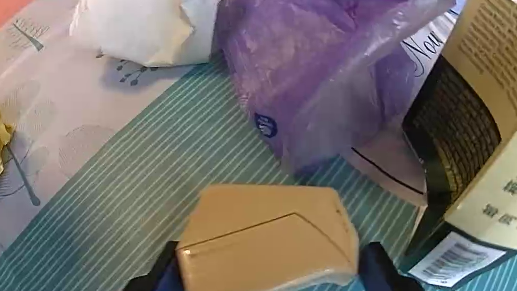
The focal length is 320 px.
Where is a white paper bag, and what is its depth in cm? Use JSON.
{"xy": [149, 3], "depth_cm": 14.4}
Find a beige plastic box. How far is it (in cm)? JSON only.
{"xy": [269, 248], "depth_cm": 10.1}
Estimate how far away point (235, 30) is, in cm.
15.9
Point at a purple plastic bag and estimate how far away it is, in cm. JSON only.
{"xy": [326, 50], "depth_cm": 11.6}
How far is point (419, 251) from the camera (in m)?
0.104
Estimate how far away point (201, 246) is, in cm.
10.3
